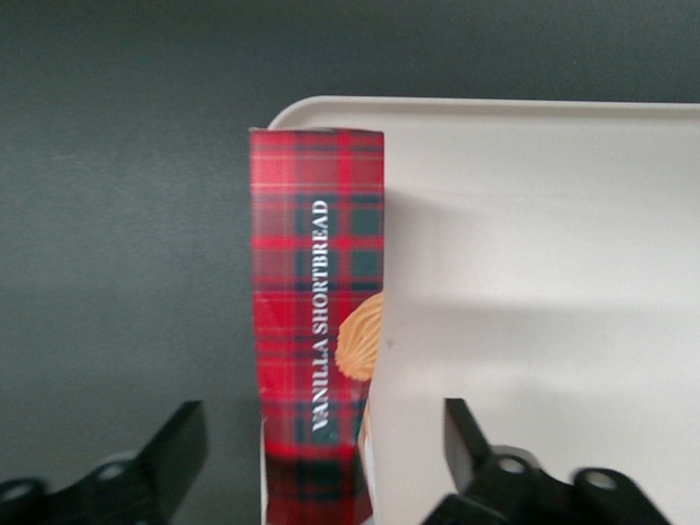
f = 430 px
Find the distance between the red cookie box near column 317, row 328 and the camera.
4.9 inches.

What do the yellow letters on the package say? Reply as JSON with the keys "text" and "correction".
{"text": "VANILLA SHORTBREAD", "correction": "The letters are white, not yellow."}

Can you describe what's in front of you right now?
I see a red tartan box of vanilla shortbread lying over the left edge of a pale tray. The tray rests on a dark, plain surface. Two black gripper fingers show at the bottom of my view.

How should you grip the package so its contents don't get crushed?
Gently, across its narrow width.

